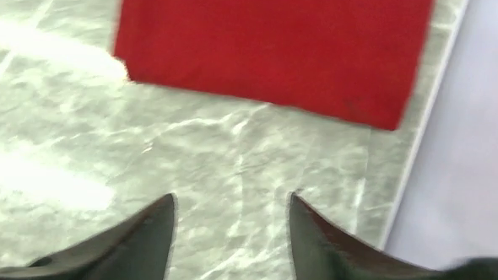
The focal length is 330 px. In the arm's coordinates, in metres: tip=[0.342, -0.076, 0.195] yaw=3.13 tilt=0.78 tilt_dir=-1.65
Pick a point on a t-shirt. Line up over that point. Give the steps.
T-shirt: at (278, 31)
Where the gripper would land: (227, 161)
Offset right in the image ≈ 0.048 m
Offset up in the image ≈ 0.121 m
Image right, in the arm's axes = (cos(yaw), sin(yaw)) = (cos(3.13), sin(3.13)) = (-1.000, 0.012)
Image up, in the arm's axes = (-sin(yaw), cos(yaw)) = (-0.012, -1.000)
Move = offset right · image right + offset up · image up = 0.048 · (-1.000, 0.012) + 0.121 · (-0.012, -1.000) = (-0.049, -0.120) m
Target = tip + move = (0.342, -0.076) + (-0.049, -0.120) = (0.293, -0.196) m
Distance to move = √((-0.049)² + (-0.120)²) = 0.130 m
Already lined up (within 0.02 m)? 0.130 ≥ 0.02, so no
